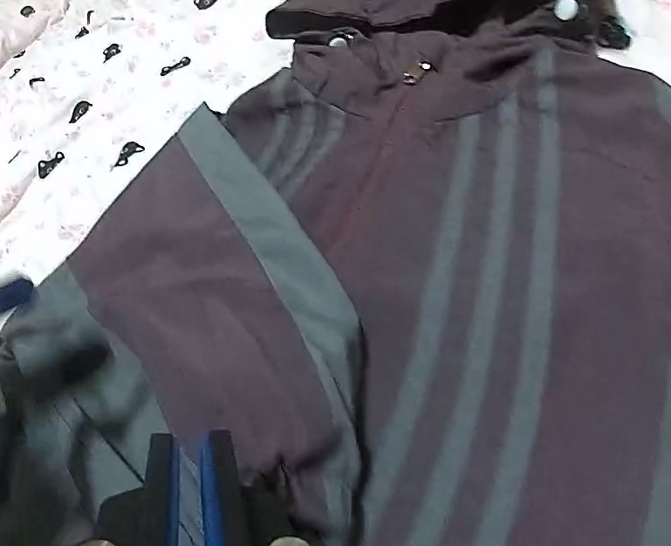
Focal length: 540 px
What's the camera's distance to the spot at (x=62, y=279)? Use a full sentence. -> The spot at (x=62, y=279) sits 27.0 centimetres from the camera.
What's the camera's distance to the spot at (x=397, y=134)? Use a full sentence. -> The spot at (x=397, y=134) sits 24.5 centimetres from the camera.
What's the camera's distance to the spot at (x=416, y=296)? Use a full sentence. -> The spot at (x=416, y=296) sits 18.9 centimetres from the camera.
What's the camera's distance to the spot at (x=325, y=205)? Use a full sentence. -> The spot at (x=325, y=205) sits 23.3 centimetres from the camera.
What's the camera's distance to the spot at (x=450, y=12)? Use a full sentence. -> The spot at (x=450, y=12) sits 29.4 centimetres from the camera.
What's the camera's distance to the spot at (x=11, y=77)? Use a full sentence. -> The spot at (x=11, y=77) sits 71.0 centimetres from the camera.
